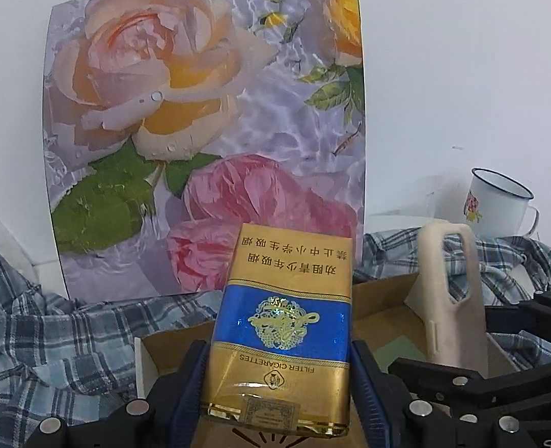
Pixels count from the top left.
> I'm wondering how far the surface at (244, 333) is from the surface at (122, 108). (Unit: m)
0.220
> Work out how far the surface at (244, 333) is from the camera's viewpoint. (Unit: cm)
10.6
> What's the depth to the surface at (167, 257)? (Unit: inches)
10.4
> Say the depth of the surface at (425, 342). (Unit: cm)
23.3
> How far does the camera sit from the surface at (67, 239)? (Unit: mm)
238
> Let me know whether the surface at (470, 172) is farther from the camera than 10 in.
yes
